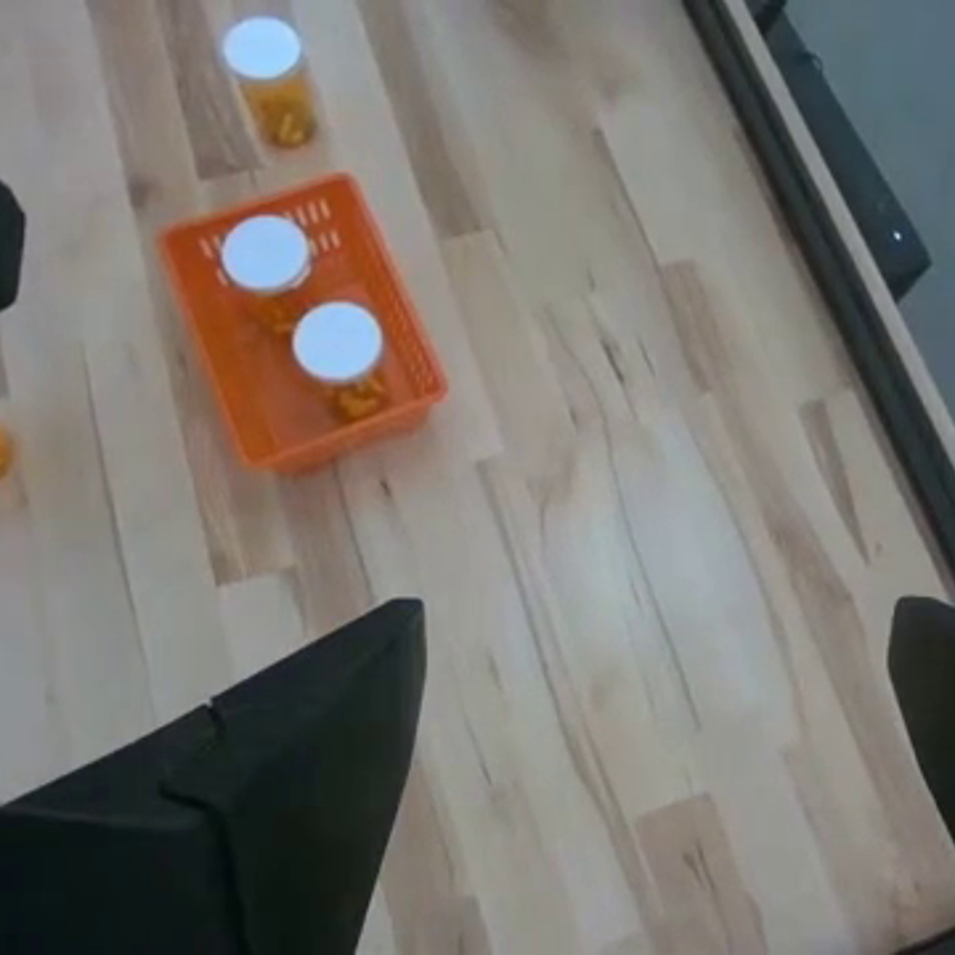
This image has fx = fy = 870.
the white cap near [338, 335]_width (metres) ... 0.05
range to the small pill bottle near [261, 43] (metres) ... 0.50
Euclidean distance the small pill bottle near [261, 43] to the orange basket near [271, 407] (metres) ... 0.21
